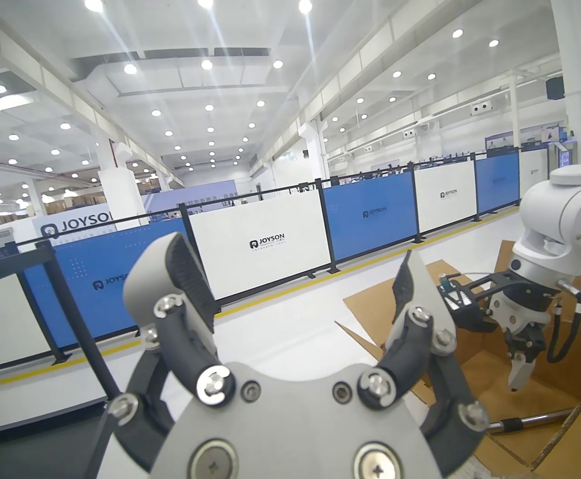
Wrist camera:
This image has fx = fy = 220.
Which of the box at pixel column 386, row 299 and point column 363, row 359 is the camera farther from? Reply in plain English. Comparing how far the box at pixel column 386, row 299 and point column 363, row 359 are from the camera, the farther is point column 363, row 359.
Depth ordering question: point column 256, row 141 in front of point column 111, row 87 relative to the camera? no
Is point column 178, row 178 nearer than 770 centimeters to the camera or not? no
depth of point column 59, row 153
Use centimetres. Reply in plain English. The distance from the camera to point column 59, row 153 comes out to 897 centimeters.
What is the distance between point column 281, row 110 and the box at pixel column 386, row 299, measured point to point? Use centimetres. Reply in plain English. distance from point column 281, row 110 to the box at pixel column 386, row 299 is roughly 1285 centimeters
Quick sanity check: point column 363, row 202 more than 500 centimeters out from the camera? no
Could you check if point column 281, row 110 is closer to the camera than 2000 centimeters? yes
